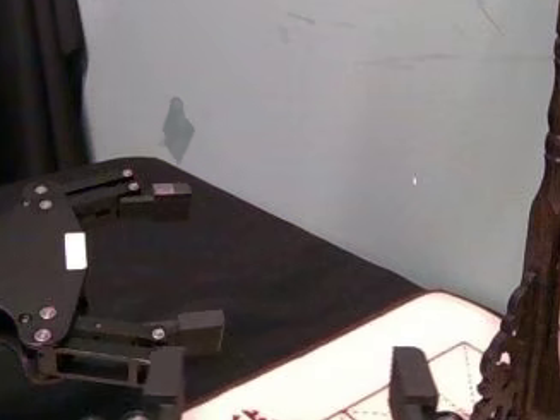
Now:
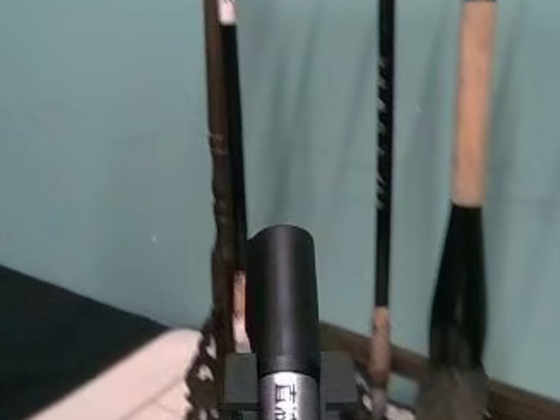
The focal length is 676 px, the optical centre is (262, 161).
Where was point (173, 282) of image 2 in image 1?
[434, 237]
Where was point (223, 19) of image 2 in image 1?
out of view
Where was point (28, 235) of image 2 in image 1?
[263, 165]
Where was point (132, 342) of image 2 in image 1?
[381, 300]
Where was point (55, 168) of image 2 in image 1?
[303, 92]
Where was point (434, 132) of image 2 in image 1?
out of view
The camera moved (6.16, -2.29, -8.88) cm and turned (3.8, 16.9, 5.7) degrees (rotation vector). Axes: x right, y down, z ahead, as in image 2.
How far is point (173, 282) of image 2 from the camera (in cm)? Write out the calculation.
Match in image 1: (434, 237)
Lens distortion: small
With the camera's turn undone = (434, 237) rotated by (-3.8, -16.9, -5.7) degrees = (241, 273)
Parallax in x = 241 - 173 = 68 px
Pixels from centre = 241 - 262 = -21 px
Depth = (focal length × move right - pixels from centre × move ahead) / parallax = (676 × 6.16 - (-21) × (-8.88)) / 68 = (4164.16 - 186.48) / 68 = 3977.68 / 68 = 58.5 cm
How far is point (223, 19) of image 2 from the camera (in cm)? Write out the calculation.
Match in image 1: out of view, so can't triangulate
Depth by eye ≈ 34.0 cm
